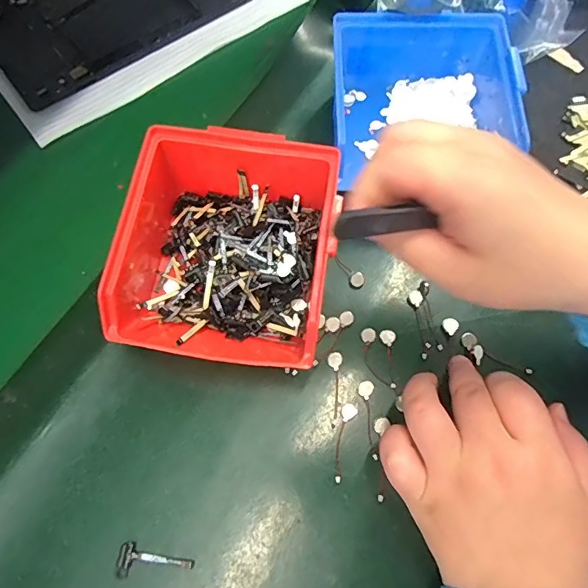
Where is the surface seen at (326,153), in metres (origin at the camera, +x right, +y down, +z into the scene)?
(0.020, -0.086, 0.279)

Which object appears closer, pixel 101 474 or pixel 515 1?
pixel 101 474

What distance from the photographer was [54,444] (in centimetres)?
27.1

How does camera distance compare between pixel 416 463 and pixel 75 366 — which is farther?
pixel 75 366

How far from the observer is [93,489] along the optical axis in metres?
0.264

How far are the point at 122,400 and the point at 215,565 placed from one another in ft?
0.362

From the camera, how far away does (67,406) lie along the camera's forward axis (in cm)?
27.9

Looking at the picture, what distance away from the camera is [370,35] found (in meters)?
0.336

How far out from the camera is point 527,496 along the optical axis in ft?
0.662

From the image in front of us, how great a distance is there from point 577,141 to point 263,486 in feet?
1.099

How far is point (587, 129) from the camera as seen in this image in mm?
350

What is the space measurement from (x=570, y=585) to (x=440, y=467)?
6.8 centimetres

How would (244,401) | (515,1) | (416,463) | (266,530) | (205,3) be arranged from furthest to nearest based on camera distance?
(205,3), (515,1), (244,401), (266,530), (416,463)

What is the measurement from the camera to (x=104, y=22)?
1.378 ft

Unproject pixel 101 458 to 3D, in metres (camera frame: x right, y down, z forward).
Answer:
(-0.116, 0.099, 0.270)

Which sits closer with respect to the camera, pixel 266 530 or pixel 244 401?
pixel 266 530

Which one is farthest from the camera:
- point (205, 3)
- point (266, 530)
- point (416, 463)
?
point (205, 3)

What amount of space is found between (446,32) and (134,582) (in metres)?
0.409

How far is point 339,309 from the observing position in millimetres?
306

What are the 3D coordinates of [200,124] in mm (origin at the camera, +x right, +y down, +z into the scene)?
(-79, -142, 382)

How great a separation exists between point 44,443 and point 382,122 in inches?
12.98

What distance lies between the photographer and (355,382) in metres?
0.286

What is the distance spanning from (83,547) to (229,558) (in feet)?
0.270
